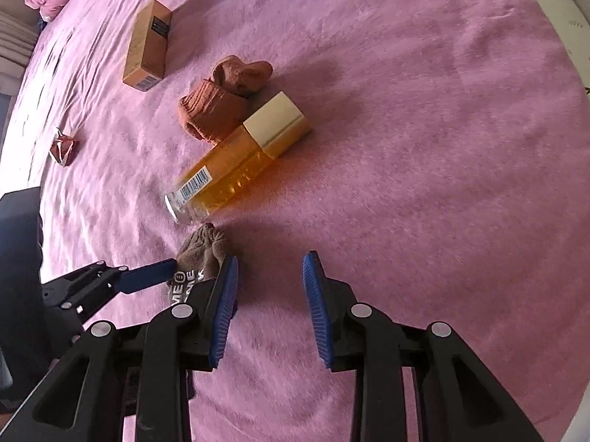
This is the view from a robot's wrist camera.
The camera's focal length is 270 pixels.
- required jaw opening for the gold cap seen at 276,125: 3cm
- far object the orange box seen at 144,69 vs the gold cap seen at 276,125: The orange box
